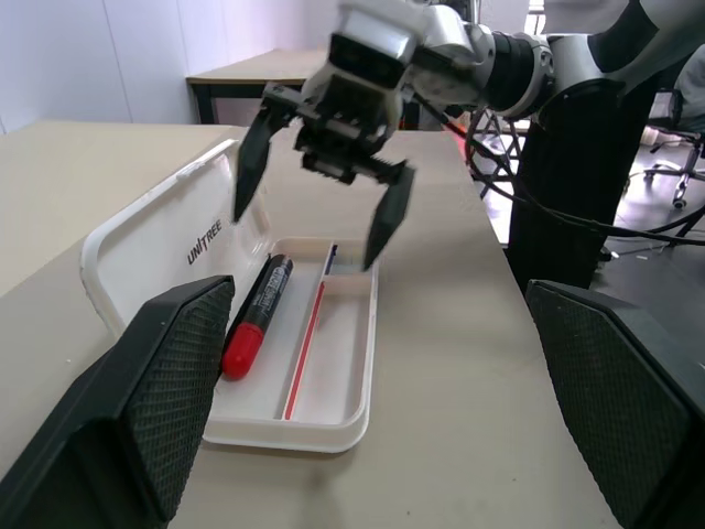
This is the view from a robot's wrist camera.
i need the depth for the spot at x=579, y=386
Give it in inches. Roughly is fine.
3 inches

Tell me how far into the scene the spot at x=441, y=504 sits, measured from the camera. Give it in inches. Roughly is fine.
7 inches

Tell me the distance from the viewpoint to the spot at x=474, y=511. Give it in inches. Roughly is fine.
7 inches

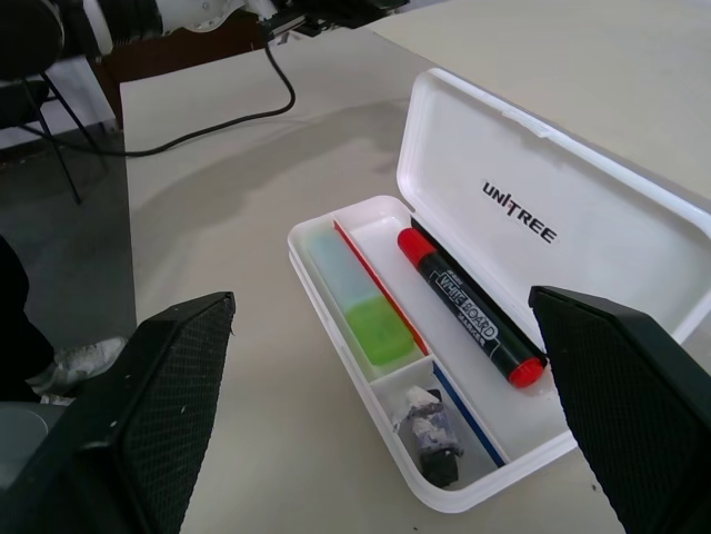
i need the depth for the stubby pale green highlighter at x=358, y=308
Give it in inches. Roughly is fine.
10 inches

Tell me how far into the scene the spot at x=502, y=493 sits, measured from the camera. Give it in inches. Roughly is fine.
7 inches

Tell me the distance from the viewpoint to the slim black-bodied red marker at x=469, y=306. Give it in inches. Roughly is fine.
9 inches

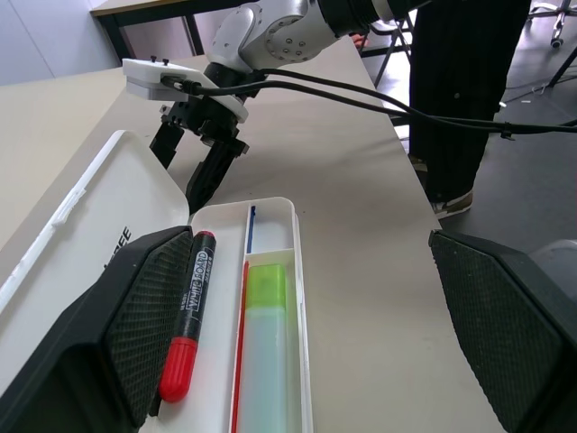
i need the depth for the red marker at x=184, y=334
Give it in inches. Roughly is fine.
8 inches

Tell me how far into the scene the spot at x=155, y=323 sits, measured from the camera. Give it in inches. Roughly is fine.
3 inches

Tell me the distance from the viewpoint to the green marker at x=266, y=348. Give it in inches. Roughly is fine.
8 inches

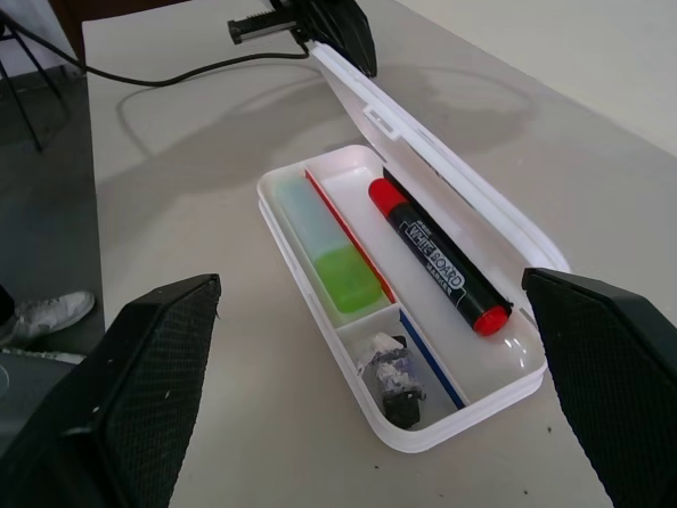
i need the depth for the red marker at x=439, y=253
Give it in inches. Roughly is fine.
10 inches

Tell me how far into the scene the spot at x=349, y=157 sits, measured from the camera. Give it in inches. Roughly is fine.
13 inches

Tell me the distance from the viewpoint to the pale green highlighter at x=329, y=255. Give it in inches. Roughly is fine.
10 inches

